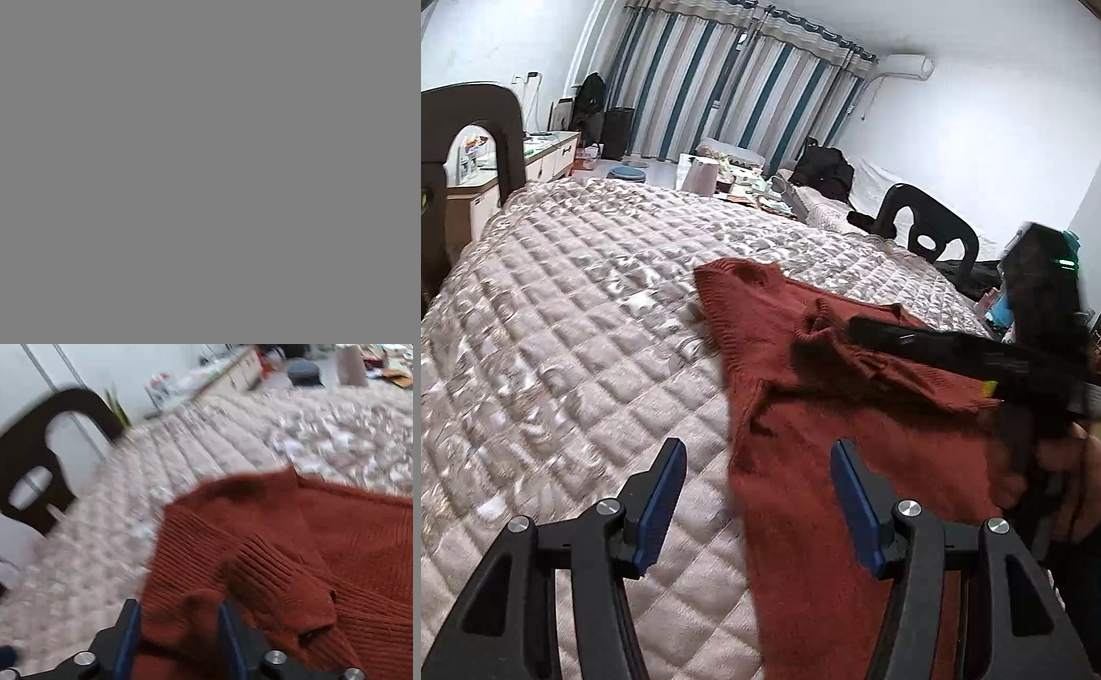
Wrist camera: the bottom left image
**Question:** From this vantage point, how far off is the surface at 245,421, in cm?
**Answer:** 36.0 cm.

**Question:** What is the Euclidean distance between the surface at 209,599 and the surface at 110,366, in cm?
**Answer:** 183.7 cm.

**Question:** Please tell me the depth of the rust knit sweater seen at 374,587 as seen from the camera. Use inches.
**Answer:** 5.1 in.

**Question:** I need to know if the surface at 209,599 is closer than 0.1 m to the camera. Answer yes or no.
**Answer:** No.

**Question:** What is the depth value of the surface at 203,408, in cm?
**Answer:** 46.6 cm.

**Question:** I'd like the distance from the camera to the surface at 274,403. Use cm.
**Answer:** 37.3 cm.

